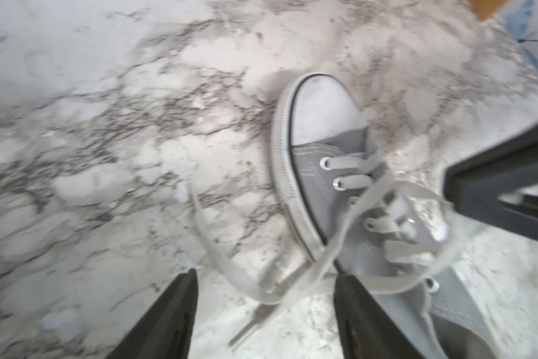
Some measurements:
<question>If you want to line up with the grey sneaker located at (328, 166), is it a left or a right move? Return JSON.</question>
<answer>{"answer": "right"}</answer>
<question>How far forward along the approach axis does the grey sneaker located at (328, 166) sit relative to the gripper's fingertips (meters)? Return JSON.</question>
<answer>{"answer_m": 0.082}</answer>
